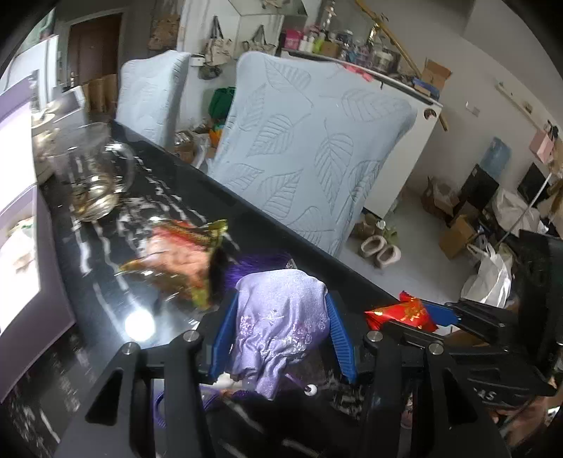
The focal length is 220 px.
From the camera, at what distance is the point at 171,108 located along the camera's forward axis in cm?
47.5

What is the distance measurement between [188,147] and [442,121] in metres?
2.002

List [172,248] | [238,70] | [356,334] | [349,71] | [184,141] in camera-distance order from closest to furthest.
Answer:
[356,334]
[172,248]
[349,71]
[238,70]
[184,141]

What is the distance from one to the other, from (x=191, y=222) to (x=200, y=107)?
2078 millimetres

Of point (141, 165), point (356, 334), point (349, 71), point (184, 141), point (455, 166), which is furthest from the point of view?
point (455, 166)

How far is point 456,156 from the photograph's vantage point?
1.604 meters

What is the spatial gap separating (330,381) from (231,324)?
11.6 centimetres

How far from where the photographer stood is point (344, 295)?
211 millimetres

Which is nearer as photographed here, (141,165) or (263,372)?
(263,372)

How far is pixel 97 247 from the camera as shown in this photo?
0.599ft

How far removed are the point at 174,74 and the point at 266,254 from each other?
1.828ft

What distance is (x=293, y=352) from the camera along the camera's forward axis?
0.092 m

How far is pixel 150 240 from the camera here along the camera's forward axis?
0.147 m

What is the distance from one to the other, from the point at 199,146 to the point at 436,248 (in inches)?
85.51

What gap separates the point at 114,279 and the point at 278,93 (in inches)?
19.31

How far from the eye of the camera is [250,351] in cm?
9.1

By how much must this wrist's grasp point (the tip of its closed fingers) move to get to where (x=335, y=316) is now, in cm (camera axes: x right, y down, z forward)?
(2.6, 0.3, -3.5)

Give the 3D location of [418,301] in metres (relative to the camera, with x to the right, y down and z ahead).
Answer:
(0.119, 0.054, 0.152)

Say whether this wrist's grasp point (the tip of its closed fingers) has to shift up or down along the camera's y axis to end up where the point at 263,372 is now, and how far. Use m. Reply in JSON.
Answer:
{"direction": "down", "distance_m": 0.029}

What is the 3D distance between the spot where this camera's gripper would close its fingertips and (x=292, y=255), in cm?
10.7

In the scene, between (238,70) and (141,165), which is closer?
(141,165)

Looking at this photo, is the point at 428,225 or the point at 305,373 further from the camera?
the point at 428,225

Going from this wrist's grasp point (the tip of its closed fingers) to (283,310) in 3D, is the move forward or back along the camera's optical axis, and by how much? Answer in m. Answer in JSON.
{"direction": "back", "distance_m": 0.030}

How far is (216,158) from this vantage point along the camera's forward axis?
1.788 feet

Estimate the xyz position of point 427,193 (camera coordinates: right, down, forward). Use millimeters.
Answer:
(1604, -483, 1920)

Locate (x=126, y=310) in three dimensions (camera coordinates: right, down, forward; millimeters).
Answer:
(-139, 65, 151)

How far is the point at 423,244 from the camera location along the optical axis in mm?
1523
